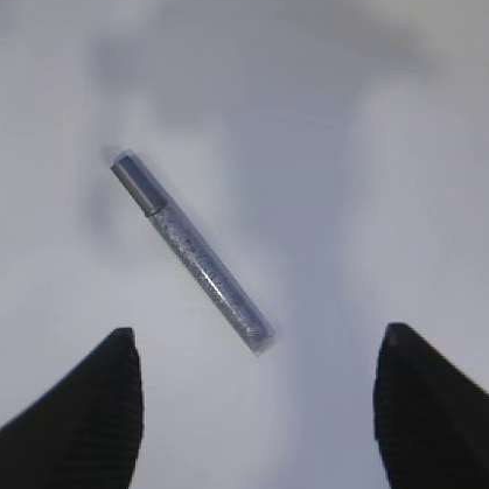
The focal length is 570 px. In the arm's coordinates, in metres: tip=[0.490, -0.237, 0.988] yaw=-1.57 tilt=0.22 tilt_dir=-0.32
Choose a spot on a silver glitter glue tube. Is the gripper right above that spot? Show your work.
Silver glitter glue tube: at (156, 203)
Going straight down, the gripper lands at: (223, 192)
Error right in the image ~ -0.035 m
Error up in the image ~ -0.003 m
Image right, in the arm's axes = (cos(yaw), sin(yaw)) = (cos(-1.57), sin(-1.57)) = (0.001, -1.000)
Image up, in the arm's axes = (-sin(yaw), cos(yaw)) = (1.000, 0.001)
Move = error right * image right + error up * image up = -0.035 * (0.001, -1.000) + (-0.003) * (1.000, 0.001) = (-0.003, 0.035) m
New position = tip + move = (0.490, -0.237) + (-0.003, 0.035) = (0.487, -0.202) m
Length of the move = sqrt((-0.003)**2 + 0.035**2) = 0.035 m
Lined up (within 0.02 m)? 0.035 >= 0.02, so no
